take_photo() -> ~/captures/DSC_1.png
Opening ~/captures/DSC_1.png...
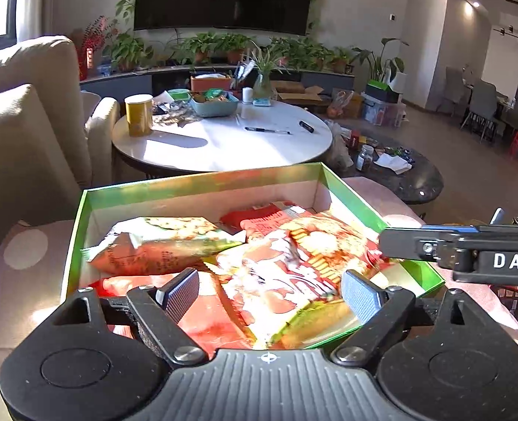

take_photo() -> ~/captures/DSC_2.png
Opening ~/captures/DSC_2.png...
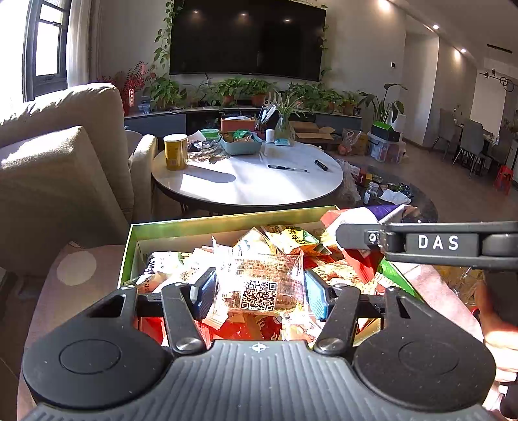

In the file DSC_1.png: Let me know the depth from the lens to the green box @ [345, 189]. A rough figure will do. ~0.3 m.
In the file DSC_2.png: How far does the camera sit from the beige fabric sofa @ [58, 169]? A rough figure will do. ~0.3 m.
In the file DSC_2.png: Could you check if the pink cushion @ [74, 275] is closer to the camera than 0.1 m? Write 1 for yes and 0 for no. 0
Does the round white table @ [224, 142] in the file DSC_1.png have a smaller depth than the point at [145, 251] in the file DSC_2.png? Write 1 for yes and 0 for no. 0
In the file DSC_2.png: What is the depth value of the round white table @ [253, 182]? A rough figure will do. ~0.8 m.
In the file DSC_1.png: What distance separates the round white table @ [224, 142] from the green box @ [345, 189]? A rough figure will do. ~0.5 m.
